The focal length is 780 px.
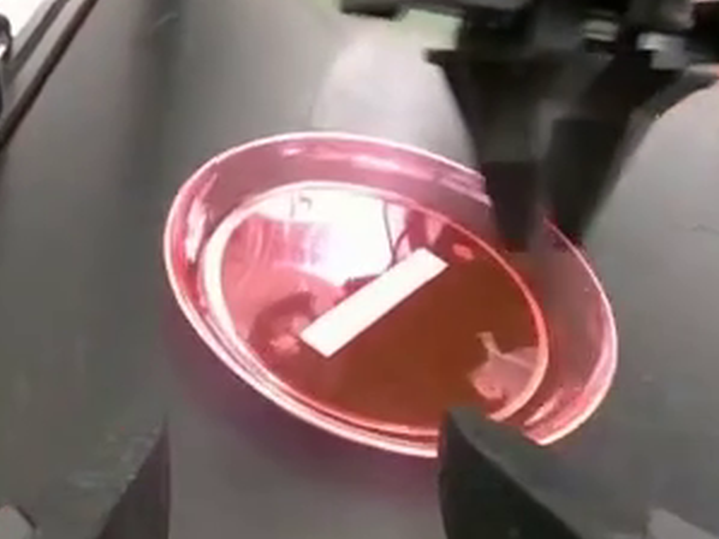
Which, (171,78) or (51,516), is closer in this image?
(51,516)

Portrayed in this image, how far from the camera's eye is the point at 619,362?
0.984ft

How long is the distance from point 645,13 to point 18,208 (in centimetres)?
23.0

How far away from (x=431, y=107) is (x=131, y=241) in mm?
186

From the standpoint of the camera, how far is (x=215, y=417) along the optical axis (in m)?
0.24

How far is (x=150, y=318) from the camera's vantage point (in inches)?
10.18

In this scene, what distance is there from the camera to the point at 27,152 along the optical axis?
310 mm

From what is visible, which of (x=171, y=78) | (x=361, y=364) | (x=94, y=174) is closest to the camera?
(x=361, y=364)

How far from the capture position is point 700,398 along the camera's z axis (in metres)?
0.30

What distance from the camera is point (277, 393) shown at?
0.791 ft

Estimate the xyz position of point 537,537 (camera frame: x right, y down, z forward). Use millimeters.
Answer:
(18, 27, 81)

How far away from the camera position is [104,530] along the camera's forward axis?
6.5 centimetres

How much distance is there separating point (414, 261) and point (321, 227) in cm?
3.9

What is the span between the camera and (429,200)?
34.0 cm

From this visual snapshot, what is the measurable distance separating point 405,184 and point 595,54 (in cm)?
9.0

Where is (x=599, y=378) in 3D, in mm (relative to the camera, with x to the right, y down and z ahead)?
(78, 37, 272)

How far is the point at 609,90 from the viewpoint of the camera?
0.30 meters

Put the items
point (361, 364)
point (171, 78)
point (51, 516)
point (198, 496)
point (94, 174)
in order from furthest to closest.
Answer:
point (171, 78), point (94, 174), point (361, 364), point (198, 496), point (51, 516)

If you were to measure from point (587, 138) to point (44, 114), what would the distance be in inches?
8.80

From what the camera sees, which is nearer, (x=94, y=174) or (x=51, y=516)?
(x=51, y=516)

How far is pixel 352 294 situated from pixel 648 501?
117mm

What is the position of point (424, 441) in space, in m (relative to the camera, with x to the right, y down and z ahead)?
(0.019, 0.053, 0.244)

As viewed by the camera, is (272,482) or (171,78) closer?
(272,482)
